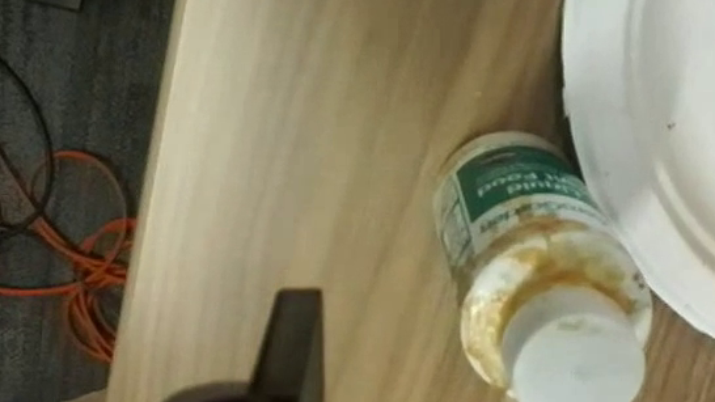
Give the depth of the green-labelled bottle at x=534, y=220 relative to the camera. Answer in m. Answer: ~0.206 m
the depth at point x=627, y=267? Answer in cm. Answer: ~20.0 cm
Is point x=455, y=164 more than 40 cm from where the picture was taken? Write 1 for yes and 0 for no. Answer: 0
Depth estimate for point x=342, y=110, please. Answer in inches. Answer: ~10.4 in
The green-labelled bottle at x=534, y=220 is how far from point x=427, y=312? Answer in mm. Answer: ~89 mm
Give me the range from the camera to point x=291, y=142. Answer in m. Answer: ~0.268 m
